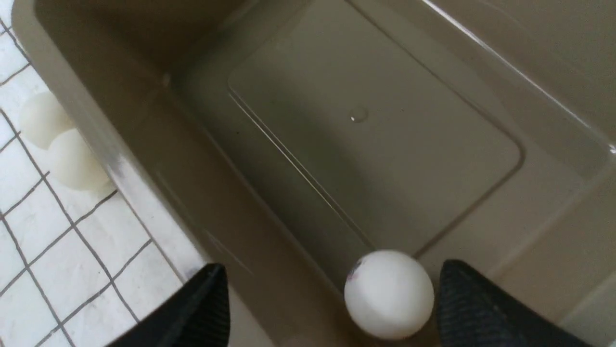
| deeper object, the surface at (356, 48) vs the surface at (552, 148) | The surface at (356, 48) |
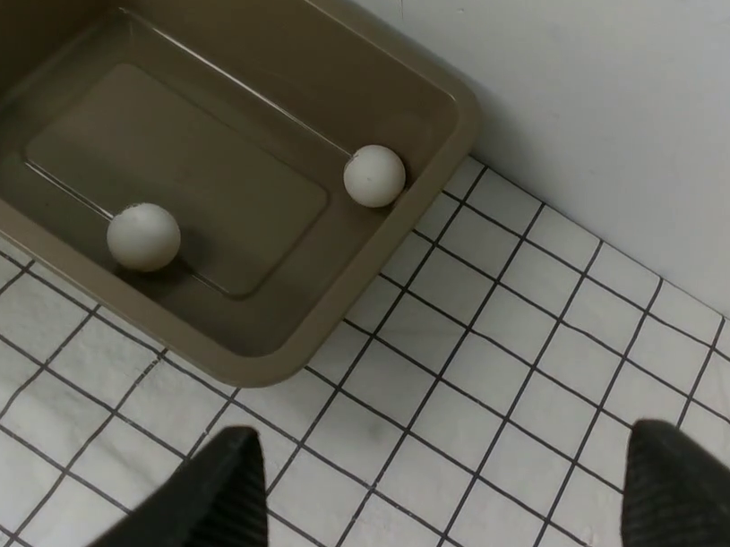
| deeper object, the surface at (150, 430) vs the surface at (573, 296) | The surface at (573, 296) |
